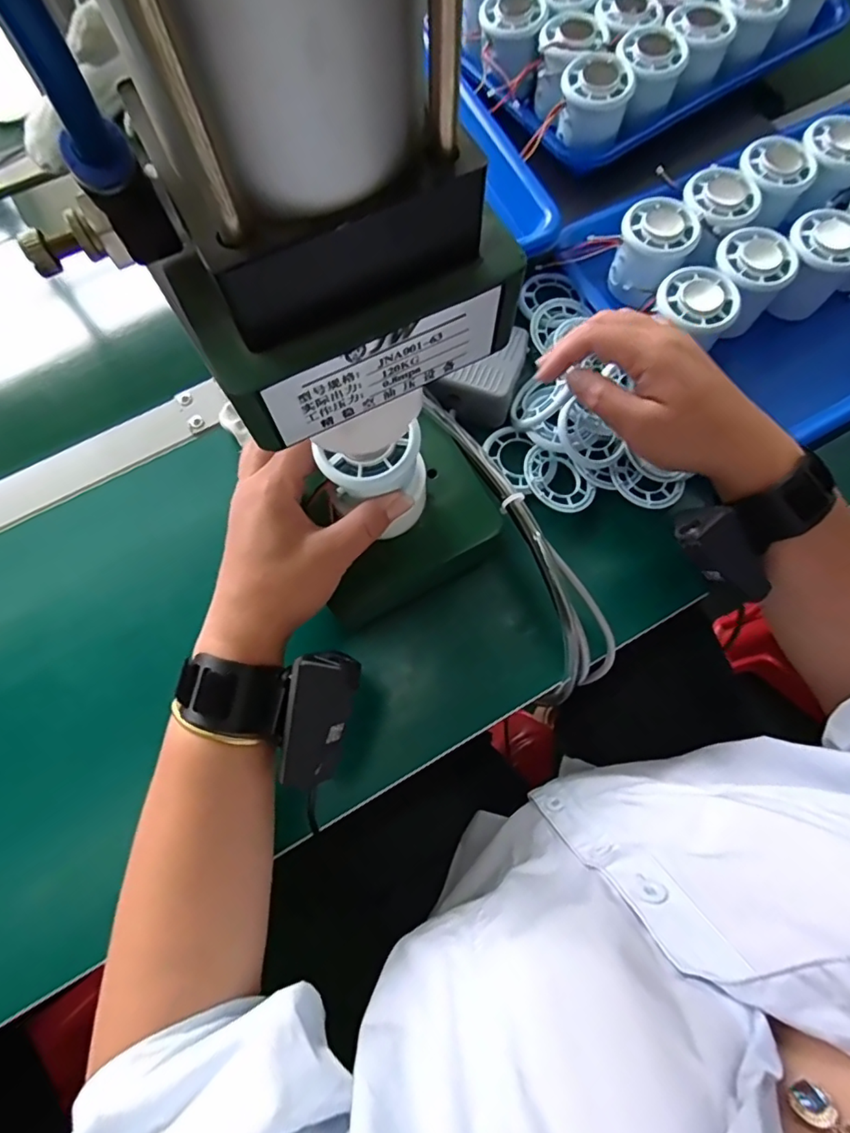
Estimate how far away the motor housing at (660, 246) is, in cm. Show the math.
Opposite edges: (685, 204), (607, 289)
Physical size ≈ 8.8 cm
Size in the image = √((685 − 607)² + (289 − 204)²) = 115 px
Focal length ≈ 540 px
Depth = focal length × physical size ÷ size in the image = 540 × 8.8 ÷ 115 = 41.3 cm
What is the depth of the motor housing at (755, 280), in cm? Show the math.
Opposite edges: (743, 227), (743, 334)
Physical size ≈ 8.1 cm
Size in the image = 334 − 227 = 107 px
Depth = focal length × physical size ÷ size in the image = 540 × 8.1 ÷ 107 = 40.9 cm
